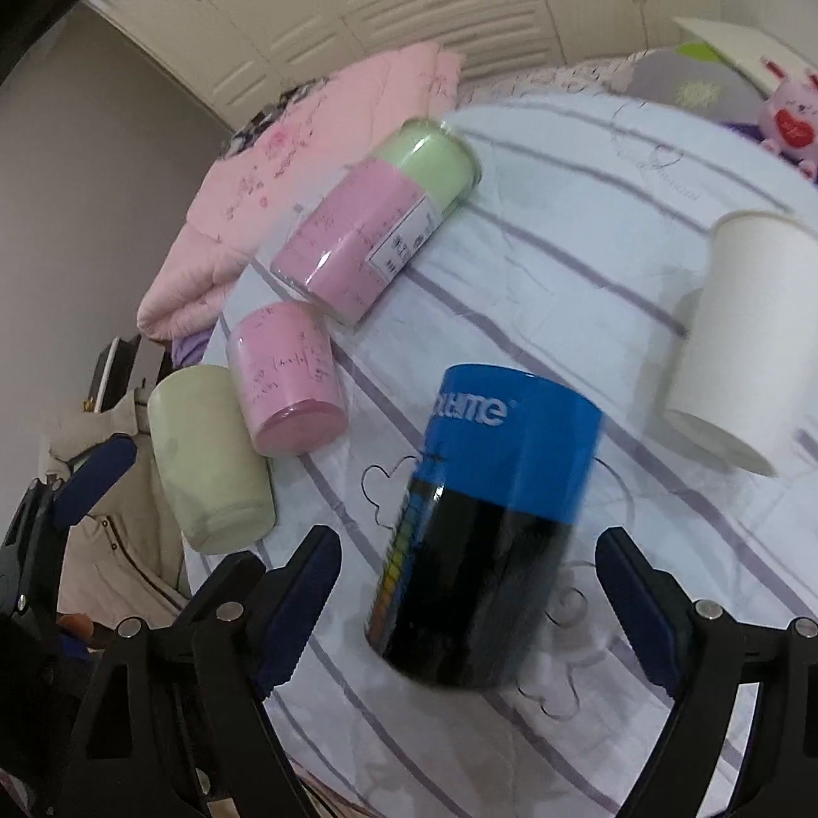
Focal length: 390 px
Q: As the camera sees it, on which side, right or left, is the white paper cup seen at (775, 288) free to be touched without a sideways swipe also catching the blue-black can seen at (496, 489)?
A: right
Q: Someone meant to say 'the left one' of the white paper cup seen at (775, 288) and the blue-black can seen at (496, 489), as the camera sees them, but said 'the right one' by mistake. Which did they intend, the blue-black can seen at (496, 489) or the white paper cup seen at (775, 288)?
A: the blue-black can
